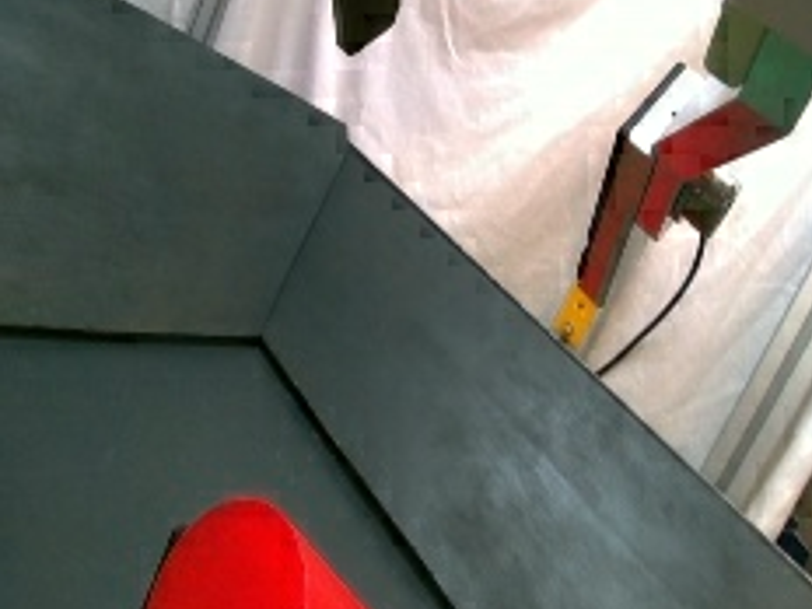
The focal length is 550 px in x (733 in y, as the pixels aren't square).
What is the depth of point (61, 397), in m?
0.342
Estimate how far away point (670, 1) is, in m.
0.628
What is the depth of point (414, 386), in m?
0.494
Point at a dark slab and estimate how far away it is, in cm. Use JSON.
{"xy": [568, 537], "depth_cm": 42.2}
